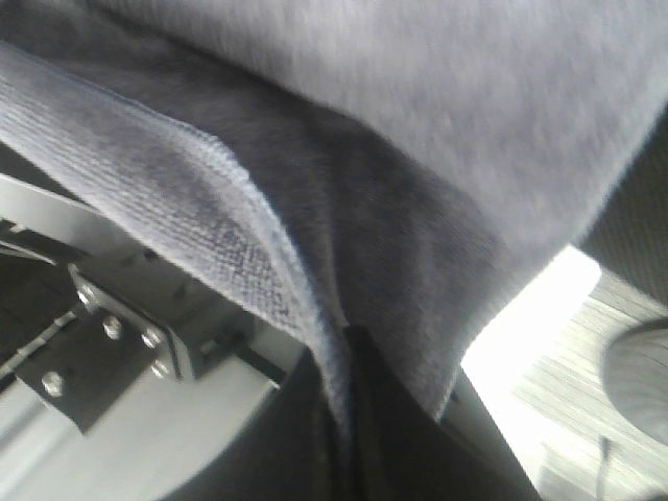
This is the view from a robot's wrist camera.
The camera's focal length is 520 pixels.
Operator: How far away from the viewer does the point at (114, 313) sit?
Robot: 27.8 centimetres
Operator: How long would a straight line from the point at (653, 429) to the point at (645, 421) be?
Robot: 2.6 centimetres
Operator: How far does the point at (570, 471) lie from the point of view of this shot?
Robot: 136.3 centimetres
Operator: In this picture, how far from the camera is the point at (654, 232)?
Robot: 13.5 centimetres
